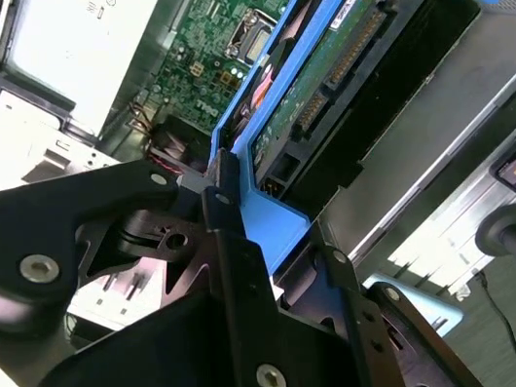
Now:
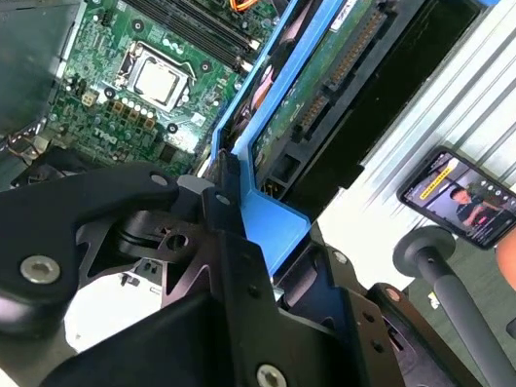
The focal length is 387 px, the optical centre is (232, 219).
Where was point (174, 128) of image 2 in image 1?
hidden
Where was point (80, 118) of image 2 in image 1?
[184, 89]
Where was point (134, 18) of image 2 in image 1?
out of view
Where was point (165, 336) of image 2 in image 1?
on the gripper
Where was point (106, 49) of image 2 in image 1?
[220, 17]
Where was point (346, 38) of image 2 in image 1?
moved
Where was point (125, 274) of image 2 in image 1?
hidden
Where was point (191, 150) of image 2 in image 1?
hidden
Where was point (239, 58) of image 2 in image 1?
hidden
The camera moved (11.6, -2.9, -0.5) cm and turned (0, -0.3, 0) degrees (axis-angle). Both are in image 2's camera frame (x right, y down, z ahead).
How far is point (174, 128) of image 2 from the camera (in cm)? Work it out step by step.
In image 1: hidden, so can't triangulate
Estimated depth ≈ 42.3 cm
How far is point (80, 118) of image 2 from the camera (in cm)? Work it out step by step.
In image 1: (184, 89)
Lens distortion: small
Corrected for the turn = (184, 89) rotated by (0, 0.3, 0) degrees = (186, 89)
Parallax in x = 186 − 80 = 106 px
Pixels from centre = 186 − 232 = -46 px
Depth = (focal length × move right − pixels from centre × move ahead) ÷ parallax = (387 × 11.6 − (-46) × (-0.5)) ÷ 106 = (4489.2 − 23) ÷ 106 = 4466.2 ÷ 106 = 42.1 cm
